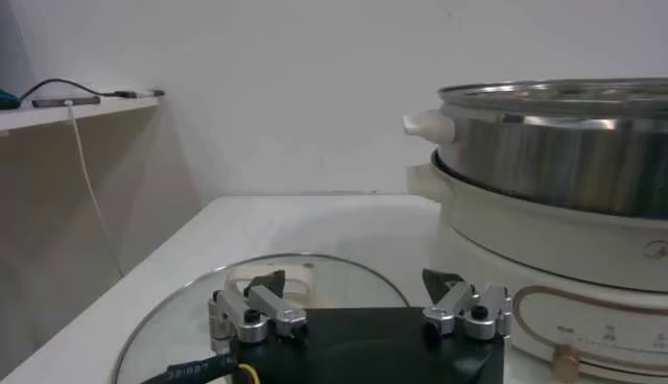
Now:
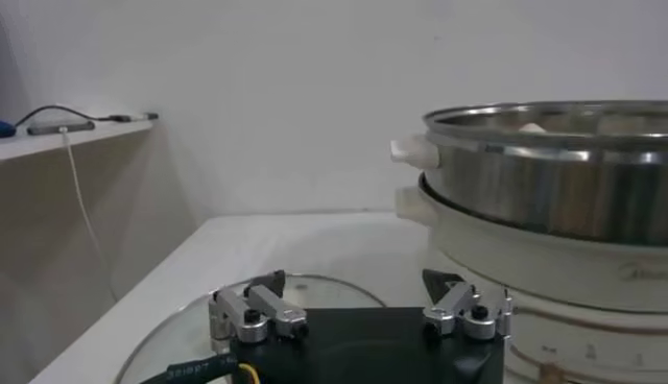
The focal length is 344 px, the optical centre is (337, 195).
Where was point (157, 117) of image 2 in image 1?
[163, 94]
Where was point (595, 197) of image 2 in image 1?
[622, 169]
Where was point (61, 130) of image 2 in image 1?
[66, 104]
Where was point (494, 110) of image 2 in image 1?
[512, 88]
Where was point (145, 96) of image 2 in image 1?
[151, 72]
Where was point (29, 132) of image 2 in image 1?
[34, 104]
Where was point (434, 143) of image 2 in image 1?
[449, 116]
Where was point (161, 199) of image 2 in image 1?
[167, 178]
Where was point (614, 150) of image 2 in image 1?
[644, 118]
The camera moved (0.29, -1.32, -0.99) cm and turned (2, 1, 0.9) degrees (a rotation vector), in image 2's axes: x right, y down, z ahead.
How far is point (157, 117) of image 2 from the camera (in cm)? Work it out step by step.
In image 1: (163, 94)
Lens distortion: small
Without the rotation = (163, 94) rotated by (-2, -1, -0.9) degrees = (156, 109)
Parallax in y = 109 - 117 = -8 px, too small to triangulate
Estimated depth ≈ 67.6 cm
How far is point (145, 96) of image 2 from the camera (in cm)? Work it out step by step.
In image 1: (151, 72)
Lens distortion: small
Without the rotation = (151, 72) rotated by (-2, -1, -0.9) degrees = (144, 87)
Parallax in y = 87 - 96 = -9 px, too small to triangulate
Estimated depth ≈ 67.0 cm
